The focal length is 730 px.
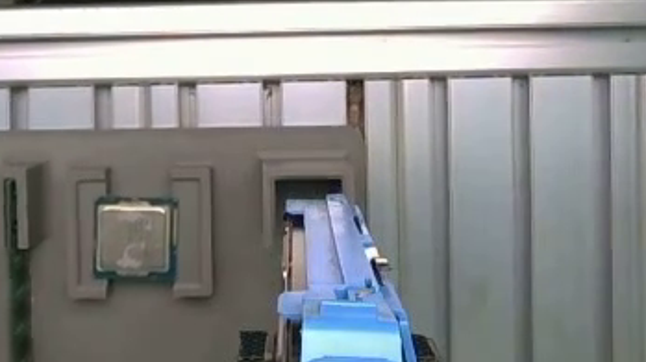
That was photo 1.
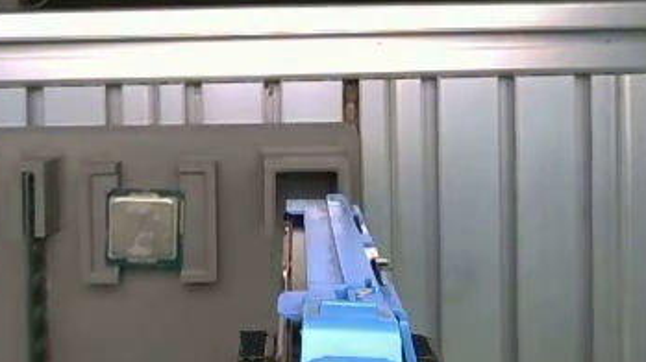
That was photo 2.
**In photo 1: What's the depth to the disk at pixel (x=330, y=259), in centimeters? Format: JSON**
{"result_cm": 18.0}

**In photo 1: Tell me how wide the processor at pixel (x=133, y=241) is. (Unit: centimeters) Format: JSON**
{"result_cm": 3.6}

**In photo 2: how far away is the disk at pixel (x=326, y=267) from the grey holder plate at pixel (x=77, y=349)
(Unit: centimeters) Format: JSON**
{"result_cm": 23.4}

